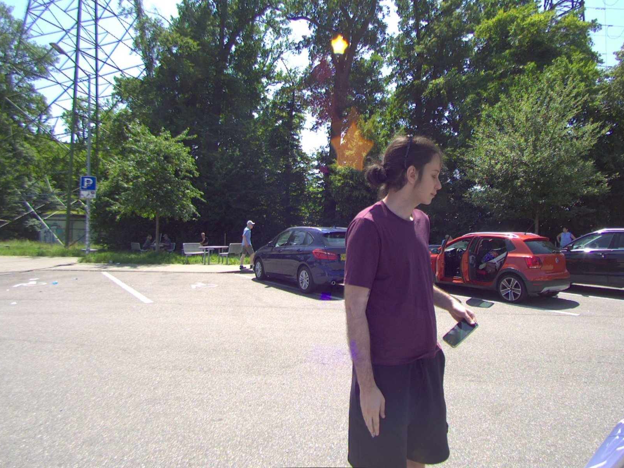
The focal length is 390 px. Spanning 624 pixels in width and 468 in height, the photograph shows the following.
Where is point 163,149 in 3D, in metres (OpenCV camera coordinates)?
(-6.77, -3.72, 17.88)

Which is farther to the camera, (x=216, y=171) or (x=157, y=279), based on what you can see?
(x=216, y=171)

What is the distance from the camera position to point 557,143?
17739 mm

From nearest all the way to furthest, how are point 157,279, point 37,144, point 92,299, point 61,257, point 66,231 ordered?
point 92,299, point 157,279, point 61,257, point 66,231, point 37,144

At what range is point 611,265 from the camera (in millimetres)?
9060

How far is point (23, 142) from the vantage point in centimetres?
4784

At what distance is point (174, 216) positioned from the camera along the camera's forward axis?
60.4 ft

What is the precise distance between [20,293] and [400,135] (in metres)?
10.3

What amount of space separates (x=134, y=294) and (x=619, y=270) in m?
11.2

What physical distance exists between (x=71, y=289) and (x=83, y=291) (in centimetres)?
57

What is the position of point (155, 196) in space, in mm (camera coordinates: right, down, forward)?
(-7109, -1628, 17760)

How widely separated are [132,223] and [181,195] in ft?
44.4

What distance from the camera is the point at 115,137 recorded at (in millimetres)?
28195

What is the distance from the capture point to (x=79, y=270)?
14.0 metres

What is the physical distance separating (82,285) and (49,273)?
3.91 meters

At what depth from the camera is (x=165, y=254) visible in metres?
18.7

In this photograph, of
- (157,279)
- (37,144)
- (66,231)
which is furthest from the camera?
(37,144)

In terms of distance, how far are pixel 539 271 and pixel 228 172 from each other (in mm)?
22156

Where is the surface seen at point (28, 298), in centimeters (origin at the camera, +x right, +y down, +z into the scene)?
(-605, 132, 844)

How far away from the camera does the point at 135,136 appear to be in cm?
1794

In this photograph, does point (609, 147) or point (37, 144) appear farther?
point (37, 144)

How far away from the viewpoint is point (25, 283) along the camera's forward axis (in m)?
10.7

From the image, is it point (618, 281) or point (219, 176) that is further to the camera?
point (219, 176)
